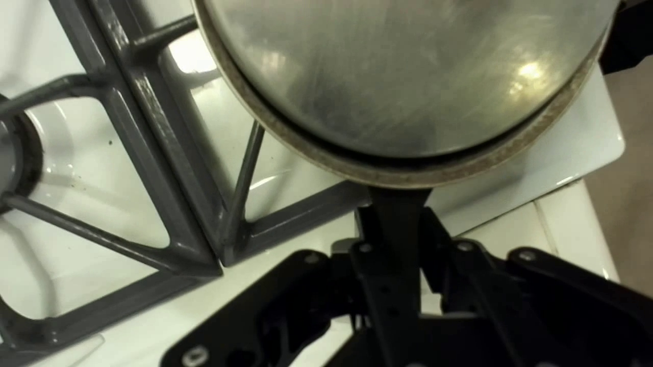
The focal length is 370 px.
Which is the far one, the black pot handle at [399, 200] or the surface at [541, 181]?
The surface at [541, 181].
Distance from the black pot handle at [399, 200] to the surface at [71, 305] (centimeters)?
24.3 centimeters.
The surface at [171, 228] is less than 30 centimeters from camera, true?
Yes.
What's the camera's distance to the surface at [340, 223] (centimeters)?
24.5 centimeters.
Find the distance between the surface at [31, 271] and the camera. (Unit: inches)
10.0 inches.
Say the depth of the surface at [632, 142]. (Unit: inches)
45.7 inches.
